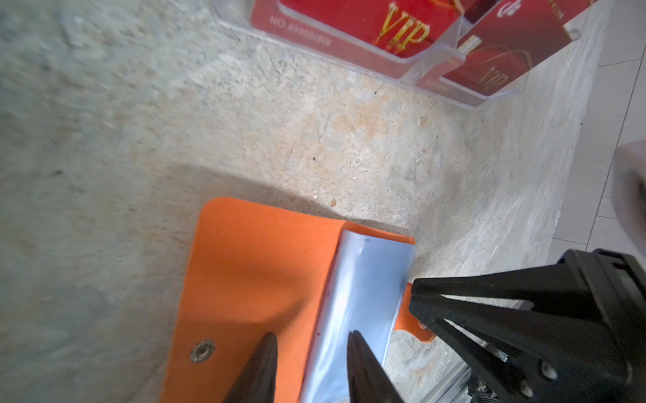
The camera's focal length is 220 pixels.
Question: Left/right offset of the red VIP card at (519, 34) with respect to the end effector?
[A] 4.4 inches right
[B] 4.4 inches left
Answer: A

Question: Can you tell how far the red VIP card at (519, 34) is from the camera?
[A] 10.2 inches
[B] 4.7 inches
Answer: B

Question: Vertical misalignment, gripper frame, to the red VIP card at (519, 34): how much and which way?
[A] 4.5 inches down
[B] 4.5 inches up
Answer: B

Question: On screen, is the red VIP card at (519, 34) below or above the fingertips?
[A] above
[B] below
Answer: A

